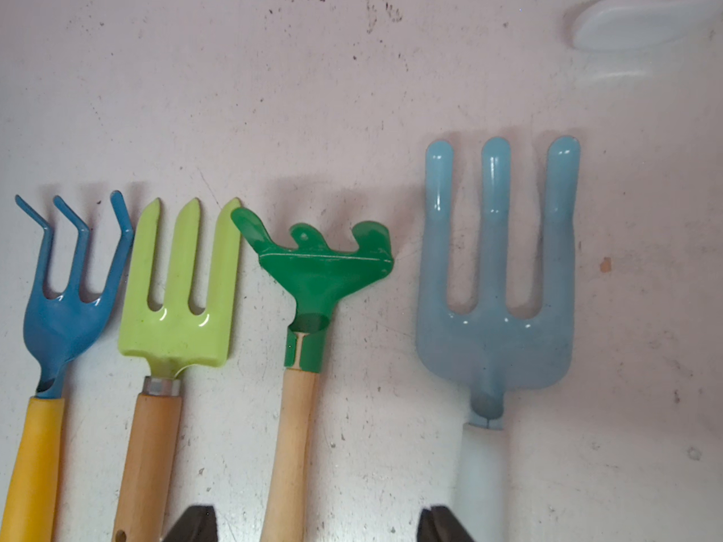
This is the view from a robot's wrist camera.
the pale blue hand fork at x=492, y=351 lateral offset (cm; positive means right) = 7
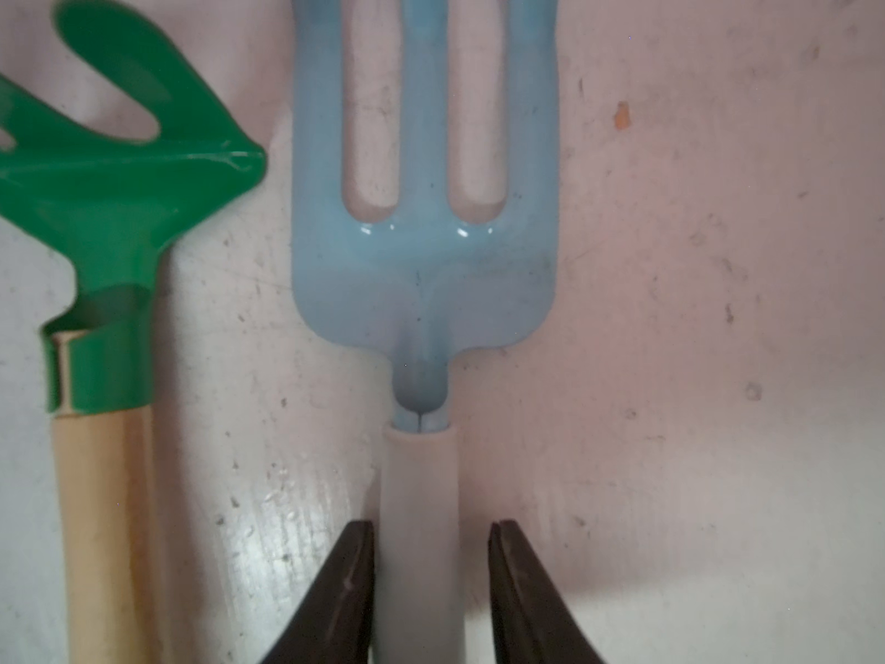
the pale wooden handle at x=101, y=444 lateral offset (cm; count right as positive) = -7
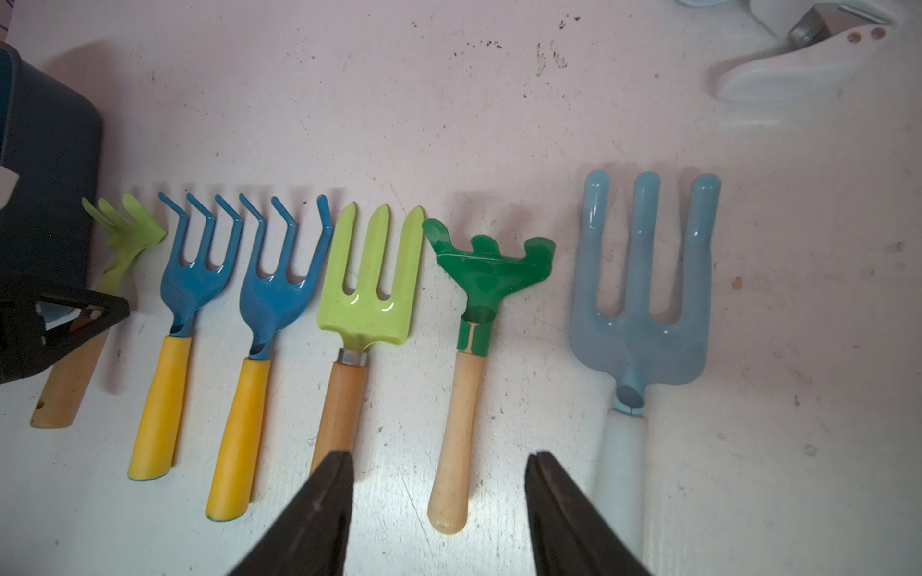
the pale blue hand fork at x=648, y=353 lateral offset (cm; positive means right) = 10
